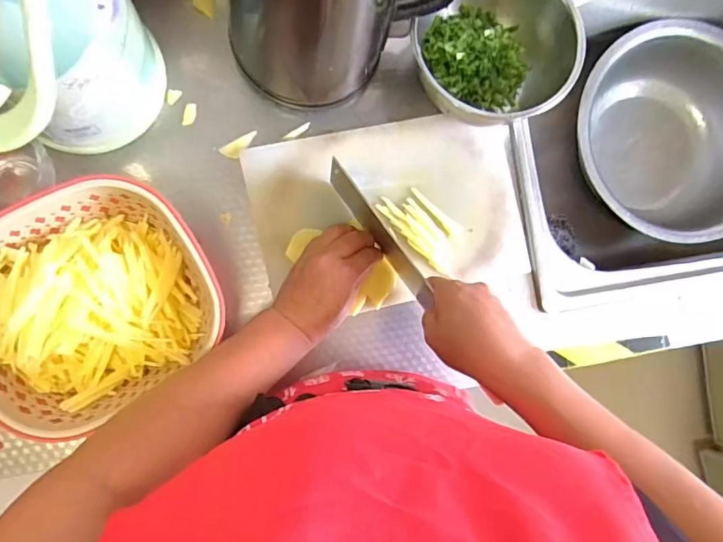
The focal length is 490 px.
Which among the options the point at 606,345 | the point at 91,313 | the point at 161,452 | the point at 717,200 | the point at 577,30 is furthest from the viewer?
the point at 717,200

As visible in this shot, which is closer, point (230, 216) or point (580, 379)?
point (230, 216)

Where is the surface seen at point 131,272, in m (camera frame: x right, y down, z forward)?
(-0.209, 0.002, 0.453)

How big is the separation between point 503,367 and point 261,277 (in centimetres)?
27.1

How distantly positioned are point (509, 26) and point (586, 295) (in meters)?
0.32

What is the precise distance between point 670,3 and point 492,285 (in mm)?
522

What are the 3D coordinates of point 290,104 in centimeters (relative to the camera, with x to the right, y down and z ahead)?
(-7.7, -18.0, 55.3)

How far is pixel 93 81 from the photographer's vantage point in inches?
16.23

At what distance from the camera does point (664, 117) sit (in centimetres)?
81.7

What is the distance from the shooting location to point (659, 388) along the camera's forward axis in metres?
1.53

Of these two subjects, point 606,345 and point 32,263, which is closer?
point 32,263

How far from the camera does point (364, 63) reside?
1.707 feet

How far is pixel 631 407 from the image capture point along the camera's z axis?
145.1 centimetres

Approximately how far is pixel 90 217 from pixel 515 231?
44.2 centimetres

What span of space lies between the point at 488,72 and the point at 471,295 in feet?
0.92

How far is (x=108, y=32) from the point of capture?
391 millimetres

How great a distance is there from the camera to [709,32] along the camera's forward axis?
744 mm

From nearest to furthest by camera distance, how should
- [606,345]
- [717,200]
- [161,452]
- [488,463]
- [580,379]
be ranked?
1. [488,463]
2. [161,452]
3. [606,345]
4. [717,200]
5. [580,379]

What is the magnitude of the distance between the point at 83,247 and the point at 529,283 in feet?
1.51

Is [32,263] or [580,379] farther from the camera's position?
[580,379]

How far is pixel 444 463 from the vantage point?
0.22m

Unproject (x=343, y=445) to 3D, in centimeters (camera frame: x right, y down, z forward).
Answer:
(-0.8, 8.0, 22.1)

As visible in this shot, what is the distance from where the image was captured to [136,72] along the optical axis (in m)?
0.45
